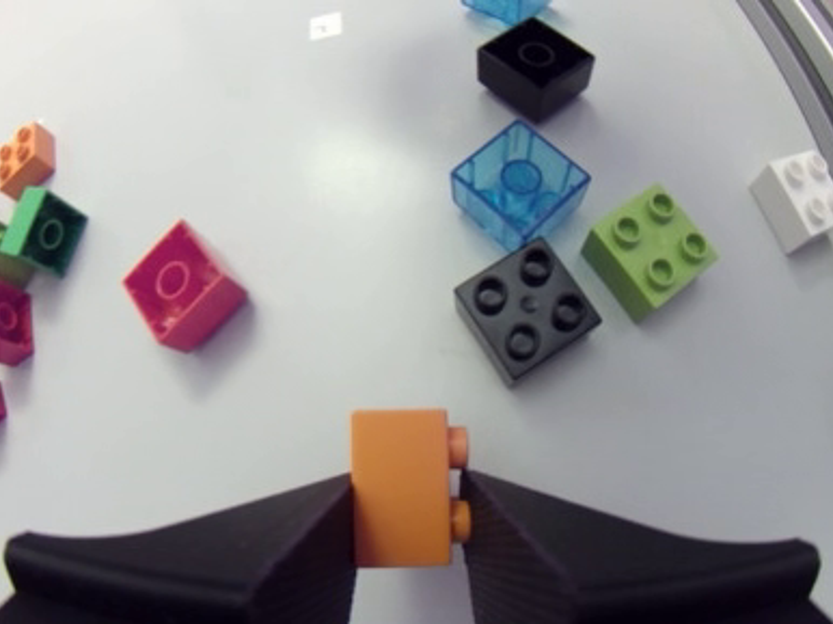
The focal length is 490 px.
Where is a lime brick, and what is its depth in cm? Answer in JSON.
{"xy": [652, 238], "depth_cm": 13.5}
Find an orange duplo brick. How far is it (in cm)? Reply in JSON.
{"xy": [402, 486], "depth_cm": 9.6}
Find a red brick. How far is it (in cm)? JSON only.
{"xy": [184, 281], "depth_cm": 15.5}
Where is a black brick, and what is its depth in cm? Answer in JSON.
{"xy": [527, 309], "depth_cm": 13.4}
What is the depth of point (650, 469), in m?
0.14
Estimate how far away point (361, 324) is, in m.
0.16
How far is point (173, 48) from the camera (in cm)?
20.5
